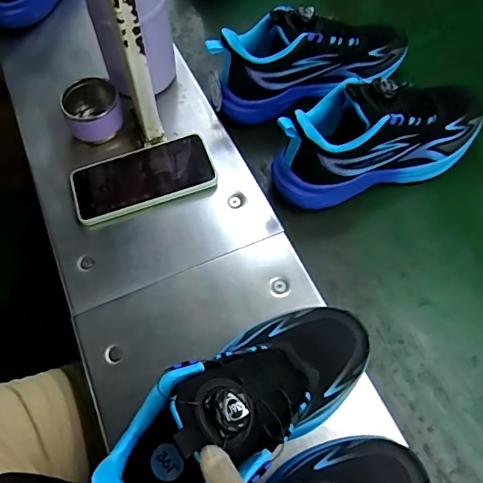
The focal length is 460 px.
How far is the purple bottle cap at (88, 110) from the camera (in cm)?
56.9
